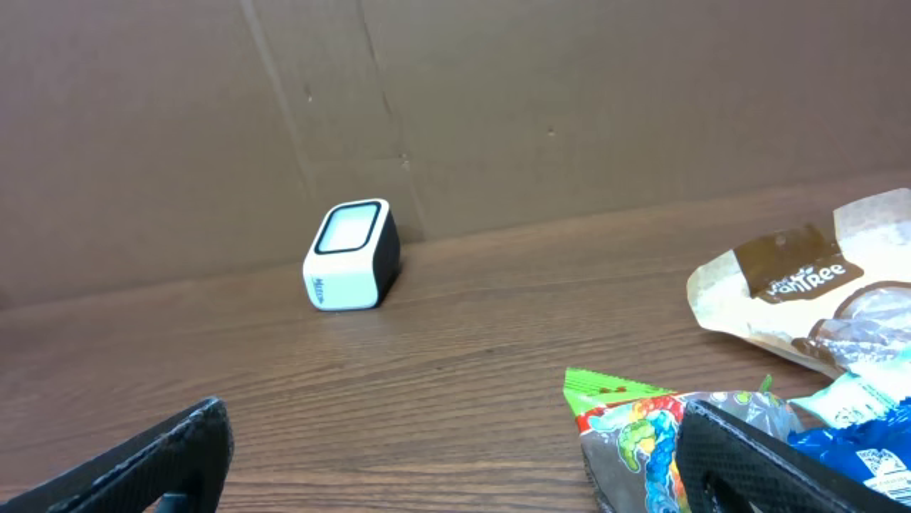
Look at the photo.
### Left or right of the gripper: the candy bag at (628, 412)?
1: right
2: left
1

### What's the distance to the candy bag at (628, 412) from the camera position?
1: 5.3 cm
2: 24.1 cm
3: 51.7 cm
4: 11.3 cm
2

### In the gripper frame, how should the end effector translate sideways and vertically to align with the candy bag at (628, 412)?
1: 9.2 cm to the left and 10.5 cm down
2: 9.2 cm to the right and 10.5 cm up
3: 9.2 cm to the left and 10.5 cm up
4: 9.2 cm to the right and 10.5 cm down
4

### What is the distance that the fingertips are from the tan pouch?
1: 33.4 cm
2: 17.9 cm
1

